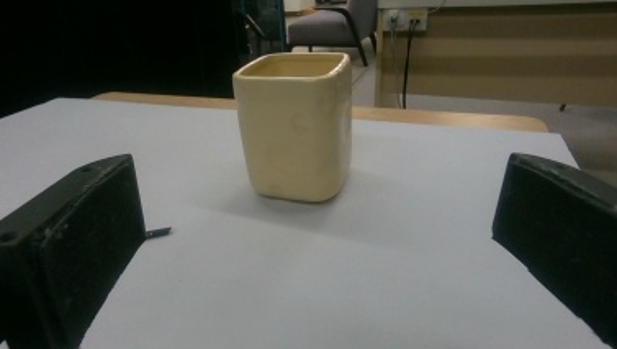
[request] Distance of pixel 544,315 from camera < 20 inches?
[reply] Yes
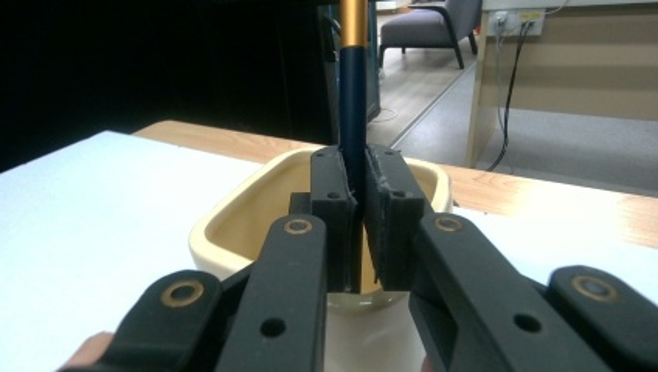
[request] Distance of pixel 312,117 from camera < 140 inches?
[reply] Yes
